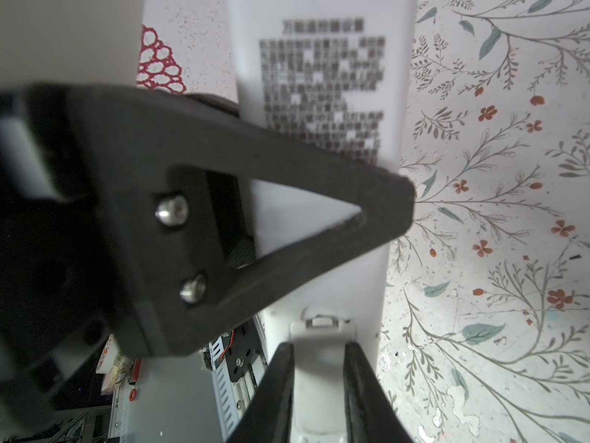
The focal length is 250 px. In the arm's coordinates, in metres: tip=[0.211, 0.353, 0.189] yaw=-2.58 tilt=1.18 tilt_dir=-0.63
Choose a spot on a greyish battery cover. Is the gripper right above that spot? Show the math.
Greyish battery cover: at (320, 379)
Going straight down, the gripper lands at: (316, 356)
Error right in the picture ~ -0.005 m
Error up in the picture ~ -0.006 m
Picture right, in the arm's axes = (cos(yaw), sin(yaw)) = (cos(-2.58), sin(-2.58)) = (-0.846, -0.533)
Picture up, in the arm's axes = (-sin(yaw), cos(yaw)) = (0.533, -0.846)
Move = error right * picture right + error up * picture up = -0.005 * (-0.846, -0.533) + (-0.006) * (0.533, -0.846) = (0.001, 0.008) m
Goal = tip + move = (0.211, 0.353) + (0.001, 0.008) = (0.212, 0.361) m
Distance to move = sqrt(0.001**2 + 0.008**2) = 0.008 m
Lined up (within 0.02 m)? 0.008 < 0.02, so yes
